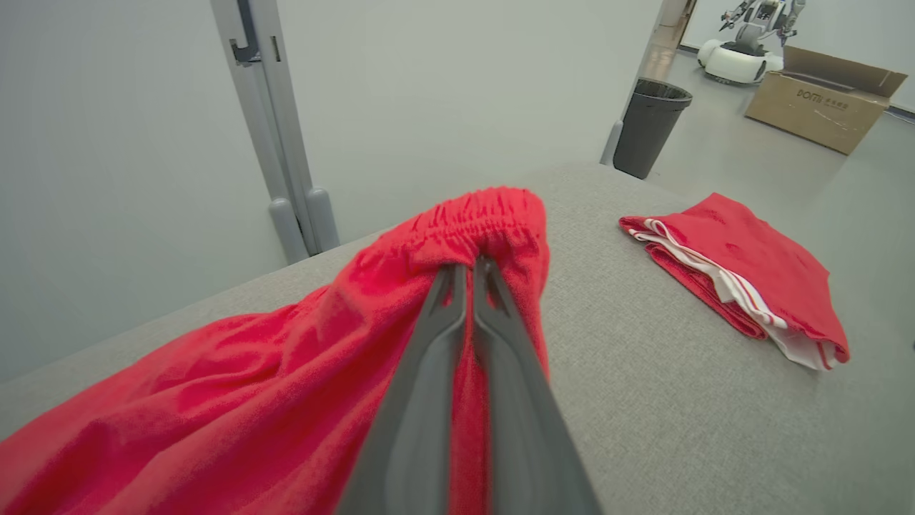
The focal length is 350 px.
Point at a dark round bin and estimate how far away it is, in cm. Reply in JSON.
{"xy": [643, 113], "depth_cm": 114.1}
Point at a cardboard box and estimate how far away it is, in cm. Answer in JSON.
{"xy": [820, 99], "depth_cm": 173.9}
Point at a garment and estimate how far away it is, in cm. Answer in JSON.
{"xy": [748, 270], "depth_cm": 35.7}
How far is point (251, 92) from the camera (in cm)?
52.4
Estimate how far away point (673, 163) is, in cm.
160.2
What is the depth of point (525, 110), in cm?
90.2
